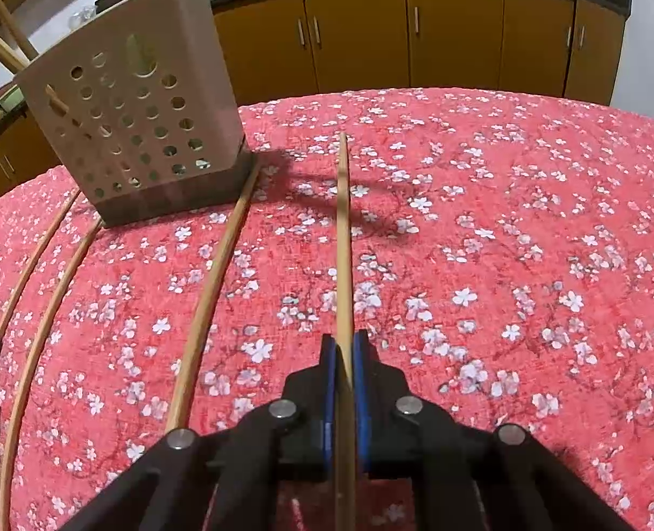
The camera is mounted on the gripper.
### Could you estimate how far the loose chopstick seen at (211,300) is from the camera? (in cm) Leave out the unit.
15.4

### Find the real distance, not the image one, between point (208,352) and point (347,32). (in cm) Leave out the unit.
127.1

### Now determine: the holder seen at (141,117) or point (571,326), which is farther from the camera?
holder seen at (141,117)

### Work out how far point (333,122) is from the camera's viewpoint. (in cm) Leave out the unit.
25.8

### Calculate the distance from the holder seen at (141,117) to the loose chopstick seen at (211,300). (in cm) Leave out the unit.
11.3

### How much is the distance from point (420,49) to point (571,326)? (in cm) Leave out the unit.
131.2

